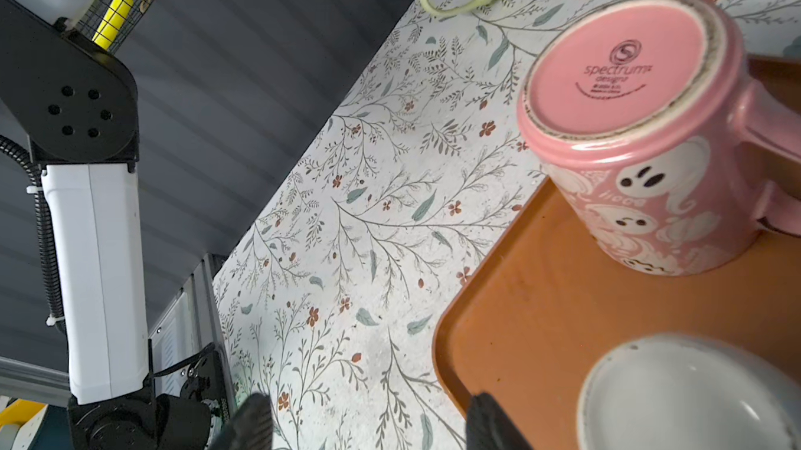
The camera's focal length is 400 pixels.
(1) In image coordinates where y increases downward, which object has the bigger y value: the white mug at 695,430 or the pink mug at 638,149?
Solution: the white mug
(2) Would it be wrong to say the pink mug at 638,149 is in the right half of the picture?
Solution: no
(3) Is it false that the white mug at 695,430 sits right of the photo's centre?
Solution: no
